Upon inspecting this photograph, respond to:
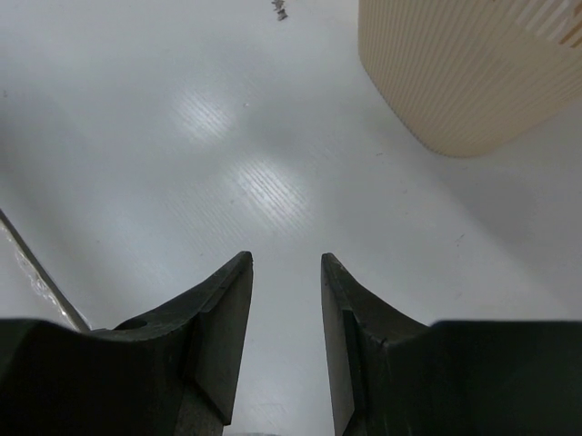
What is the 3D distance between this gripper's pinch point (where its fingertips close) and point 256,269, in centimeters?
21.8

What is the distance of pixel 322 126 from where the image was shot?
380mm

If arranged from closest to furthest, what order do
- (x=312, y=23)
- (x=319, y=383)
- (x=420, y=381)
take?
(x=420, y=381)
(x=319, y=383)
(x=312, y=23)

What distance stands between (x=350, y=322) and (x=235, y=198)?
12.14 inches

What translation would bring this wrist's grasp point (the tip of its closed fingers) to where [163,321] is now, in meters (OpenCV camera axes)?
(-0.024, 0.004, -0.071)

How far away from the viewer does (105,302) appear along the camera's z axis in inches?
14.41

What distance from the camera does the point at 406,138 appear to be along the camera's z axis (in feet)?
1.220

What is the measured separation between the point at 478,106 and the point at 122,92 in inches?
14.50

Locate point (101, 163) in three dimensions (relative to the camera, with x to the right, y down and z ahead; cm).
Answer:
(-21.9, -5.7, 39.1)

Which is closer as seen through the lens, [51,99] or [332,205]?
[332,205]

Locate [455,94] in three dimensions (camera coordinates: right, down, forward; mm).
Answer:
(113, -88, 258)

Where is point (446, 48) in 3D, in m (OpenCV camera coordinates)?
(0.095, -0.108, 0.230)

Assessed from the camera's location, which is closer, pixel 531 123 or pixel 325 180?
pixel 531 123

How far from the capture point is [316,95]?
15.20 inches

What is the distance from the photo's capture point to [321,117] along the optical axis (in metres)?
0.382

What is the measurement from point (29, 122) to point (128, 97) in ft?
0.393

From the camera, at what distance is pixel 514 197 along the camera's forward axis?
355mm

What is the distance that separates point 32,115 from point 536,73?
19.26 inches

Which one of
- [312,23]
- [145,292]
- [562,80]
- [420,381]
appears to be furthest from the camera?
[312,23]

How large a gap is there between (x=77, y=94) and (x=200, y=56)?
149mm

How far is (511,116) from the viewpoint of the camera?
9.96 inches

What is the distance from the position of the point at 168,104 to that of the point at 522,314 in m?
0.424

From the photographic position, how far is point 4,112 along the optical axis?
410mm

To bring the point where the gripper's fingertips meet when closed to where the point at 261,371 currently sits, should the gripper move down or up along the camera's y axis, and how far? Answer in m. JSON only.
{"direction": "down", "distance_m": 0.133}

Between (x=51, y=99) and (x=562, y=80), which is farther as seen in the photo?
(x=51, y=99)

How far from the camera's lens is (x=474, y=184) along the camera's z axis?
0.360 meters

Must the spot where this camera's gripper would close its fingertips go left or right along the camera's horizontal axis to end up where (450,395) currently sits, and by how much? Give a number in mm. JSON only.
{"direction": "right", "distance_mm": 19}
